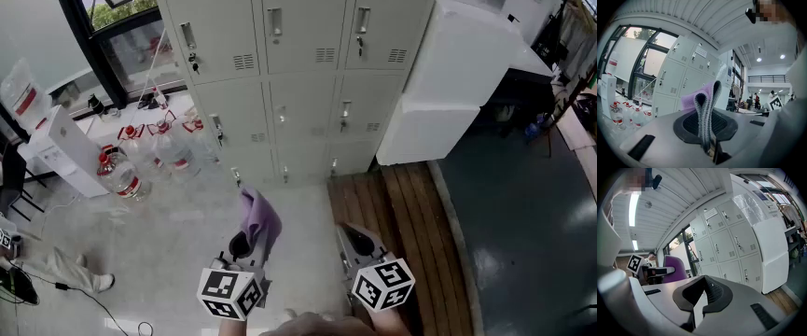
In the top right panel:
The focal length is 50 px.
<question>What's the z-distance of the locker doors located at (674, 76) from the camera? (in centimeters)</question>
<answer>56.3 cm</answer>
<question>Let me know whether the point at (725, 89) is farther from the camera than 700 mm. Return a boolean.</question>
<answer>true</answer>
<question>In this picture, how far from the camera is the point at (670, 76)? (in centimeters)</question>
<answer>53.7 cm</answer>
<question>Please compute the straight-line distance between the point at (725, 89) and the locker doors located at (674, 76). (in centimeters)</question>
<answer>101.9 cm</answer>
